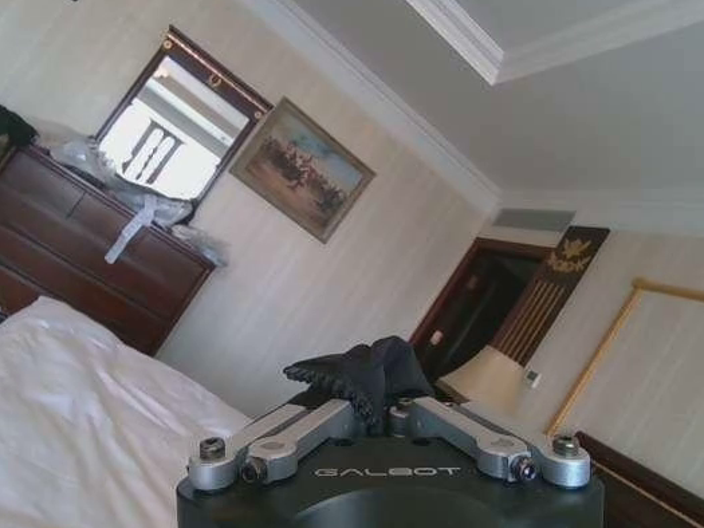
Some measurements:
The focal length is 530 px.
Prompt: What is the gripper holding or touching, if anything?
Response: A bunched-up black item that looks like fabric

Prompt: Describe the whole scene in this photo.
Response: A tilted view shows a bedroom with pale striped walls, a bed on the left and a wooden chest of drawers beyond it with clear plastic on top. A mirror and a framed painting hang on the wall, and a lampshade and a dark doorway are further to the right. A robot gripper is in the foreground at the bottom.

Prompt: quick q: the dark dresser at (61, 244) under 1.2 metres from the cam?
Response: No

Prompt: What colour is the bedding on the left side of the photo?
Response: White

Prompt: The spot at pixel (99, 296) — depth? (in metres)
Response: Looks like 2.76 metres.

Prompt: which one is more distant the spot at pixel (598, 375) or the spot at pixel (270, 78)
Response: The spot at pixel (270, 78), by depth.

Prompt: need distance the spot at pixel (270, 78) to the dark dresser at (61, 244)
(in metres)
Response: My estimate is 1.64 metres.

